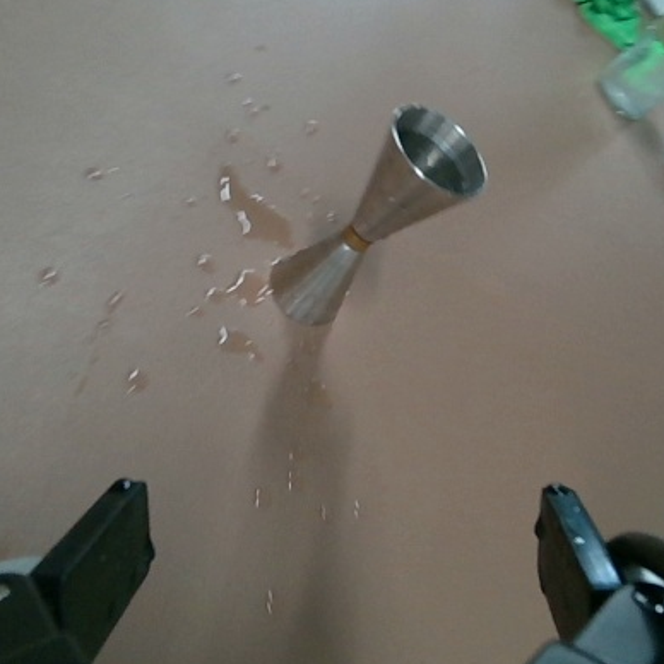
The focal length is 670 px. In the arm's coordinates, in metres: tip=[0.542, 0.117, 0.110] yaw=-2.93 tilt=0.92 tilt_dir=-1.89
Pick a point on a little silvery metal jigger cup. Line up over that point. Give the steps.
Little silvery metal jigger cup: at (428, 168)
Spot straight below the gripper: (187, 606)
Error right in the image ≈ 0.041 m
Error up in the image ≈ 0.157 m
Image right, in the arm's axes = (cos(yaw), sin(yaw)) = (cos(-2.93), sin(-2.93)) = (-0.978, -0.210)
Image up, in the arm's axes = (-sin(yaw), cos(yaw)) = (0.210, -0.978)
Move = error right × image right + error up × image up = 0.041 × (-0.978, -0.210) + 0.157 × (0.210, -0.978) = (-0.007, -0.162) m
Goal = tip + move = (0.542, 0.117) + (-0.007, -0.162) = (0.535, -0.045) m
Length of the move = √((-0.007)² + (-0.162)²) = 0.162 m
Lined up before moving (within 0.02 m)? 0.162 ≥ 0.02, so no
